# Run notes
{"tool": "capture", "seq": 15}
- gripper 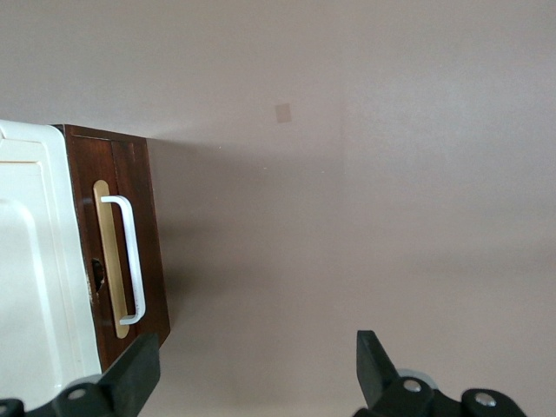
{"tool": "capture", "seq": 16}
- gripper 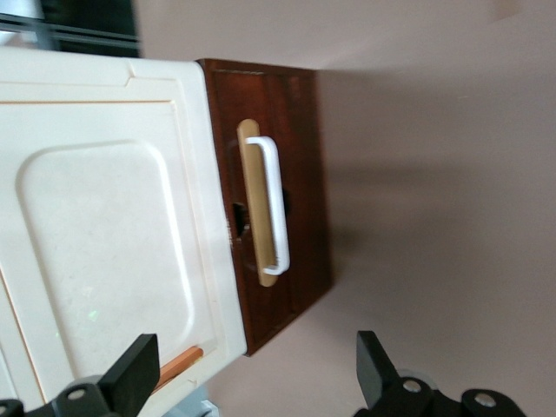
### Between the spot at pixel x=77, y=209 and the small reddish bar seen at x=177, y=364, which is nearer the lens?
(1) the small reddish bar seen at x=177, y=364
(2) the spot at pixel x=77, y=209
(2) the spot at pixel x=77, y=209

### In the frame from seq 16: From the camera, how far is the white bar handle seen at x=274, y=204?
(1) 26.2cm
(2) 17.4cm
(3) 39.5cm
(3) 39.5cm

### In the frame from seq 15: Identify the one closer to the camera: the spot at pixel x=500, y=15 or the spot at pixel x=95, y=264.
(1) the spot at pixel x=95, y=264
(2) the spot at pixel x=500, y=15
(1) the spot at pixel x=95, y=264

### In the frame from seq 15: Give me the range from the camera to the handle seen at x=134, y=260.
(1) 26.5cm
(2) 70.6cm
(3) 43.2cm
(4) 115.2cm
(3) 43.2cm

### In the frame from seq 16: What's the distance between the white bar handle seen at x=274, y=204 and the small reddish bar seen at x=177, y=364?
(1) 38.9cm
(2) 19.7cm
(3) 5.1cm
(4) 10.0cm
(2) 19.7cm

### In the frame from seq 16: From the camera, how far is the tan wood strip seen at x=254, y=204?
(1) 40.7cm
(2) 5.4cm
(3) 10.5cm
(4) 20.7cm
(1) 40.7cm

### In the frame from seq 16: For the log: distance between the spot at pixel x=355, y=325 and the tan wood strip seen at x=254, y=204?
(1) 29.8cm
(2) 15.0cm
(1) 29.8cm

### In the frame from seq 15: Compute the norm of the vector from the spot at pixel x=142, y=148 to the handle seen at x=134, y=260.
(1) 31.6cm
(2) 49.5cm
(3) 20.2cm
(3) 20.2cm

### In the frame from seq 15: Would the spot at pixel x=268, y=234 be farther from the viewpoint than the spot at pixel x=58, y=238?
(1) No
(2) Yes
(2) Yes

